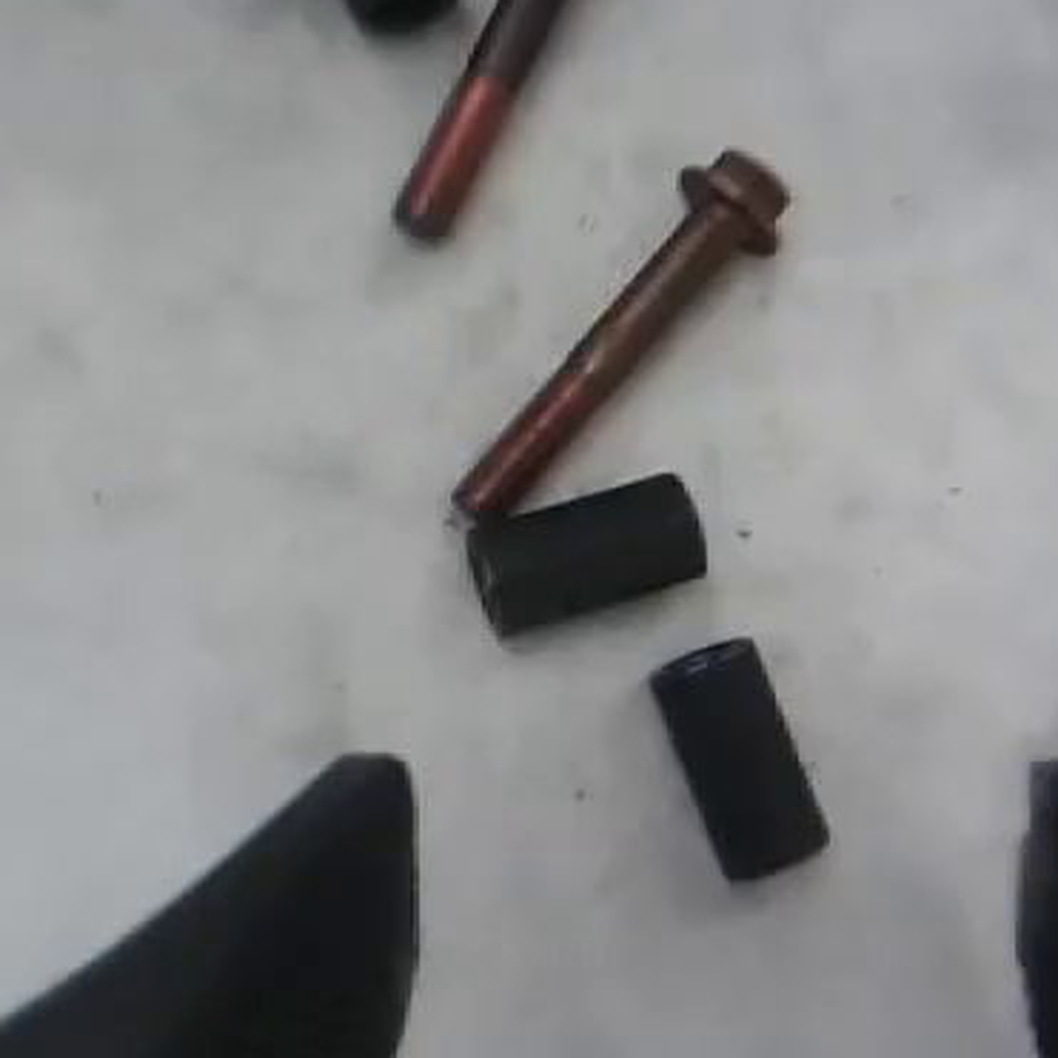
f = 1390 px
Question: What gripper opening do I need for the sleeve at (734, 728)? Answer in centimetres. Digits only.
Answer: 1.7

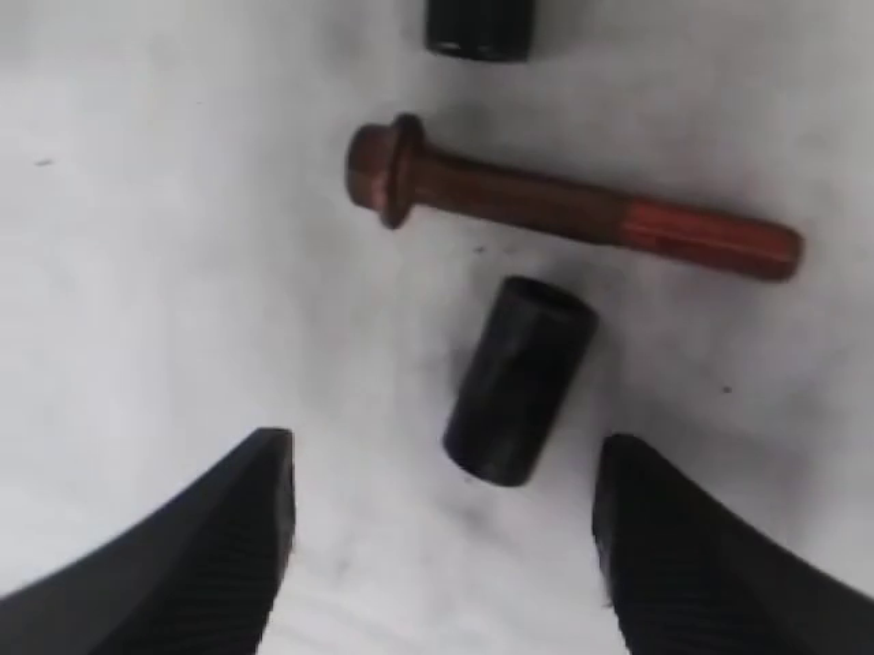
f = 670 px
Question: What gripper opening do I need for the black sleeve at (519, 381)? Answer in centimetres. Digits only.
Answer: 1.7

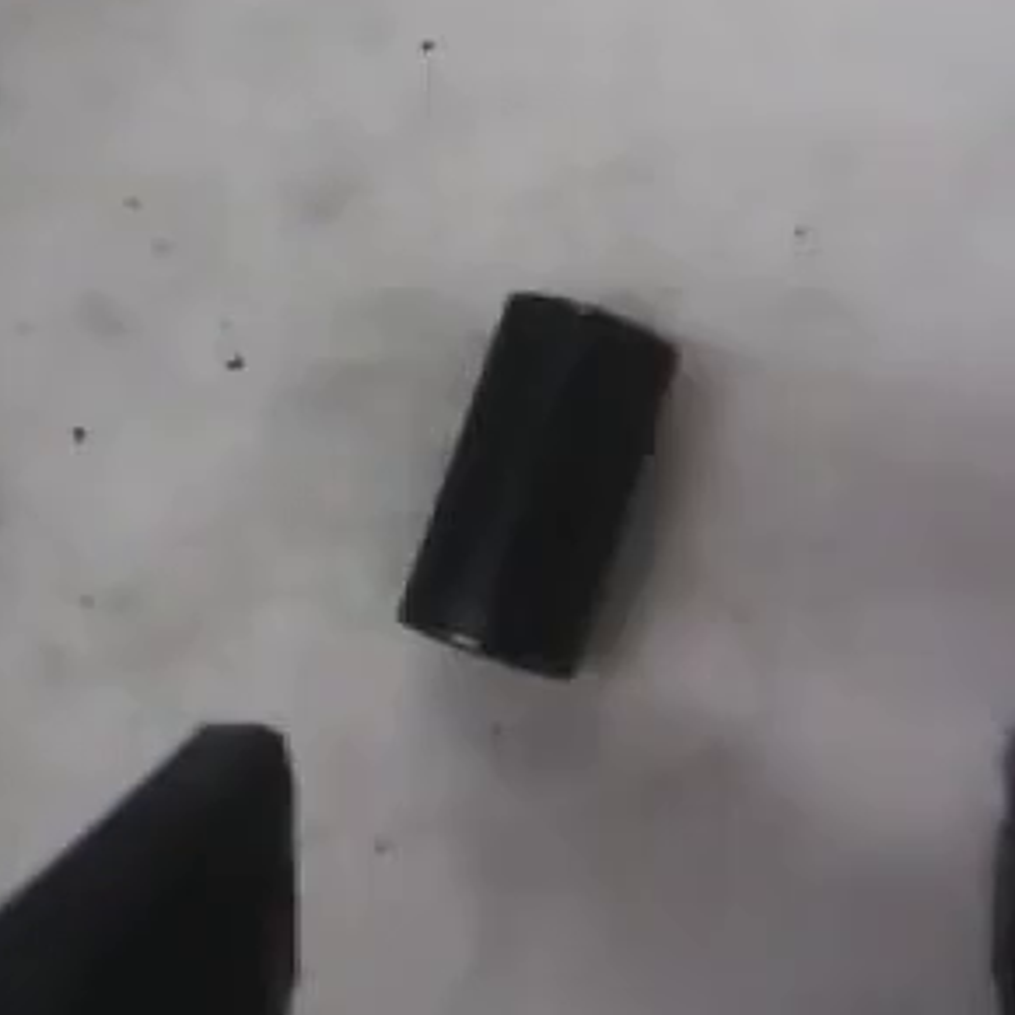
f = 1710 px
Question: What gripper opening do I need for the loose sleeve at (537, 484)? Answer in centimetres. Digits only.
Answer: 1.8

